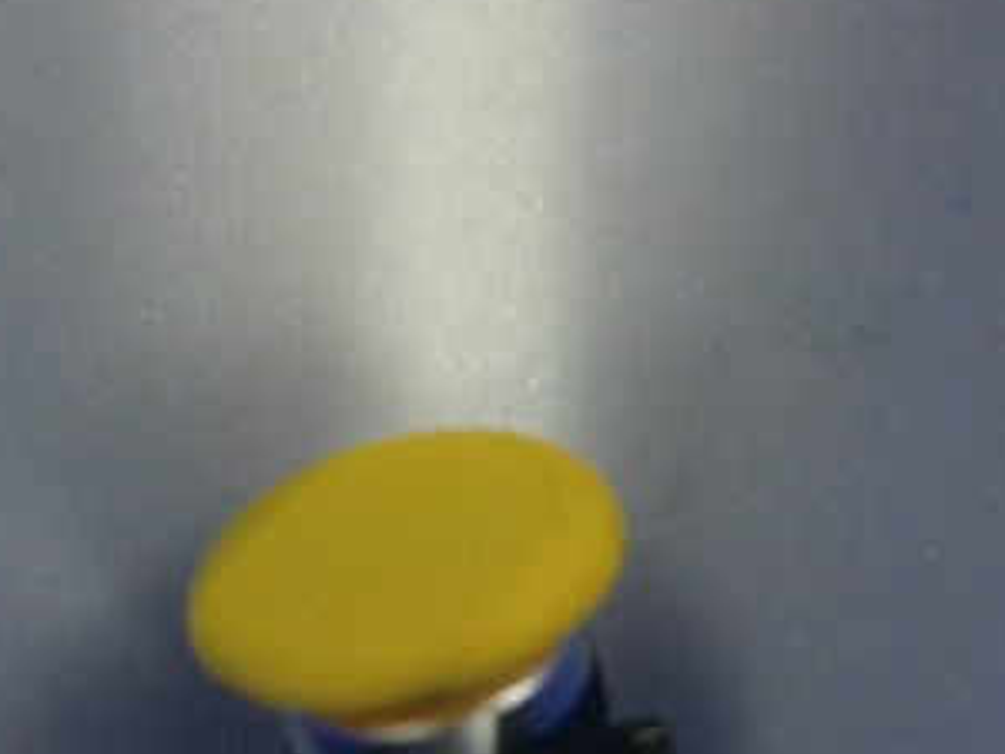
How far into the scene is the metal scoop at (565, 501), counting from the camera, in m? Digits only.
Not in view
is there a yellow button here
Yes
